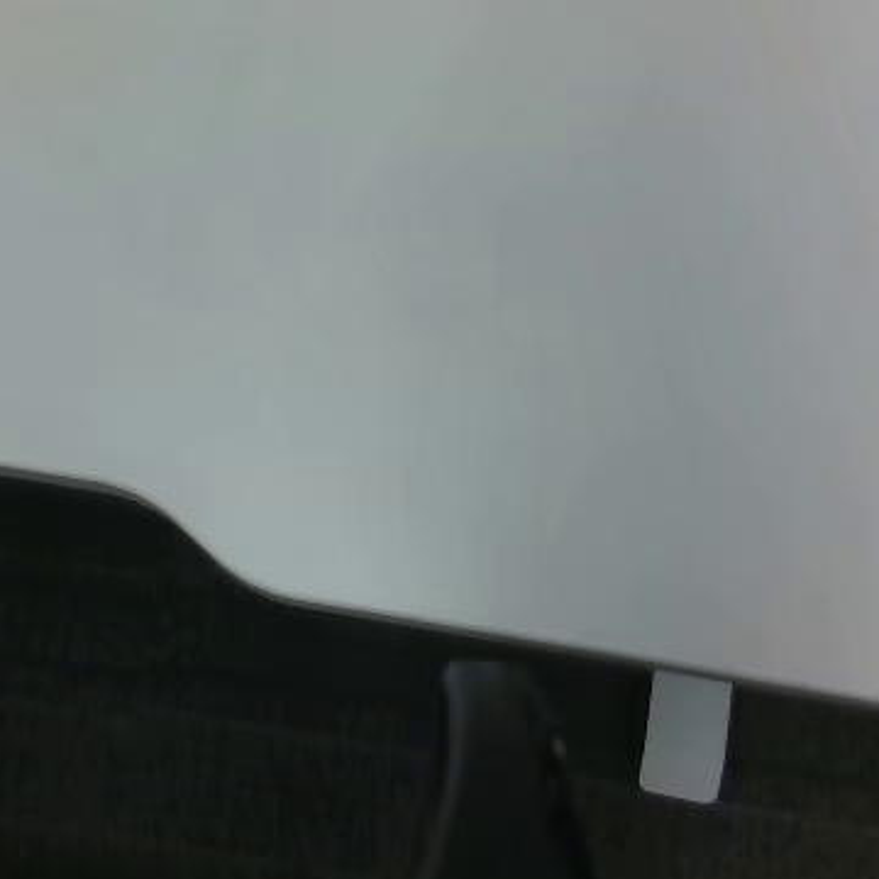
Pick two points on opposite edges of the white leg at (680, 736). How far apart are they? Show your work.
True size ≈ 6.6 cm
Edge pixels: (648, 732), (723, 743)
Apparent size = √((723 − 648)² + (743 − 732)²) = 76 px
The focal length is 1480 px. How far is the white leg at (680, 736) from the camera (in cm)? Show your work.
Depth = focal length × true size / apparent size = 1480 × 6.6 / 76 = 128.5 cm
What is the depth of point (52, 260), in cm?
48.0
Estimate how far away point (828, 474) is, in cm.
44.1
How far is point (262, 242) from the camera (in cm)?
47.5
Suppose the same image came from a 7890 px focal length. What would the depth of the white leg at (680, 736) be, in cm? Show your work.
Depth = focal length × true size / apparent size = 7890 × 6.6 / 76 = 685.2 cm
